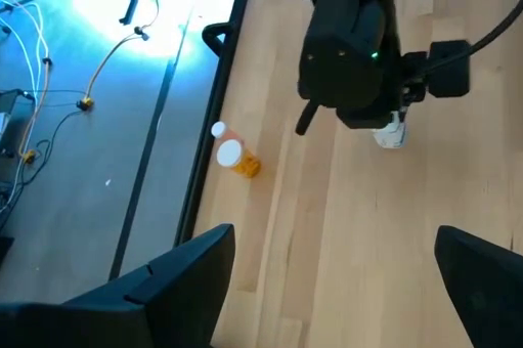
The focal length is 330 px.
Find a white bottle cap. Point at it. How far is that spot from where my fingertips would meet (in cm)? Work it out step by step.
Where the fingertips would meet: pixel (335, 245), depth ~ 11.0 cm
White bottle cap: pixel (230, 151), depth ~ 51.6 cm
Forward = object depth - fingertip depth = 51.6 - 11.0 = 40.6 cm
Right of the fingertips ~ -12.5 cm
Down from the fingertips ~ -7.4 cm
Straight-line distance = sqrt(forward**2 + right**2 + down**2) = sqrt(40.6**2 + (-12.5)**2 + (-7.4)**2) = 43.1 cm
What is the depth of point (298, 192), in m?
0.522
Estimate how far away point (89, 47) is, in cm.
267.1
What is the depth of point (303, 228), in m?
0.500
